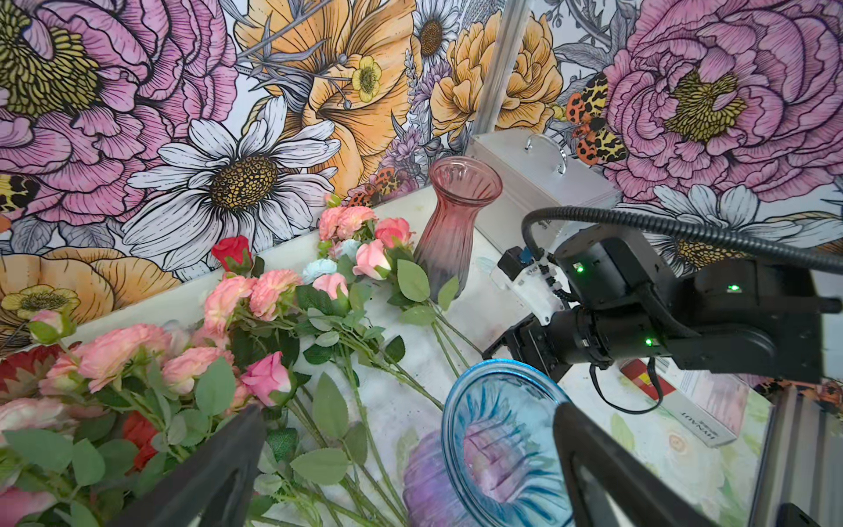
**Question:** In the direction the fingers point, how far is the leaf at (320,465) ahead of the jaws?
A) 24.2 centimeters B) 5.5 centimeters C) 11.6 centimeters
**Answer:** C) 11.6 centimeters

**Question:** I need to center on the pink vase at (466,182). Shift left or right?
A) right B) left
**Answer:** A) right

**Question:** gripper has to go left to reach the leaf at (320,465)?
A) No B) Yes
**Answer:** B) Yes

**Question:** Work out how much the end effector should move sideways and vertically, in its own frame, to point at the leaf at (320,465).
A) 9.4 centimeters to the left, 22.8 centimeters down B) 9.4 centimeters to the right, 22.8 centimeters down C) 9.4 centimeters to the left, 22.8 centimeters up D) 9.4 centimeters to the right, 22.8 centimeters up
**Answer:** A) 9.4 centimeters to the left, 22.8 centimeters down

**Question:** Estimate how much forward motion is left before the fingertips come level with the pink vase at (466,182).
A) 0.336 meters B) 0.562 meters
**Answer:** A) 0.336 meters

